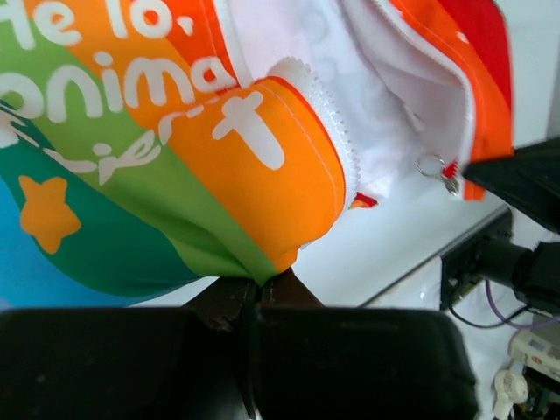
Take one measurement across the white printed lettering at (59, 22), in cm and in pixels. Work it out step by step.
Actual size ~ 1.7 cm
Endpoints: (41, 32), (74, 15)
Size in the image = sqrt((74 - 41)**2 + (32 - 15)**2) = 37 px
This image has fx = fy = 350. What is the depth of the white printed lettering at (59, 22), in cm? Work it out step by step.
Distance = focal length * actual size / size in the image = 350 * 1.7 / 37 = 16.1 cm
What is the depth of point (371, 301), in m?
0.400
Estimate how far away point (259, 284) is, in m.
0.111
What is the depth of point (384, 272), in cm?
40.3
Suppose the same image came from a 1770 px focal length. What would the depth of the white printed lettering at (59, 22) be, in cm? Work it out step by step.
Distance = focal length * actual size / size in the image = 1770 * 1.7 / 37 = 81.3 cm
